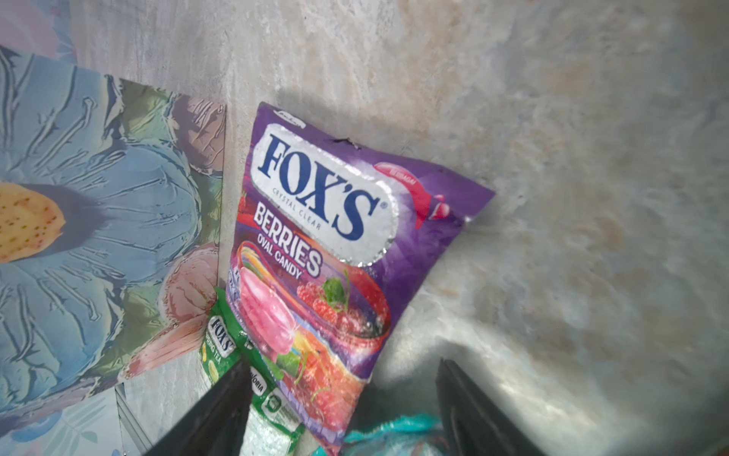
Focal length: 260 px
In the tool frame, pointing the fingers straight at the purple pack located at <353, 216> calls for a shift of 0.004 m to the right and 0.045 m up.
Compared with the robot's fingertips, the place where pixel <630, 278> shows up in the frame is higher.
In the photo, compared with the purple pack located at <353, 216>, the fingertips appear lower.
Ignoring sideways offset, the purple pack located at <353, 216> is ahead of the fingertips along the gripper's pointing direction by 0.034 m.
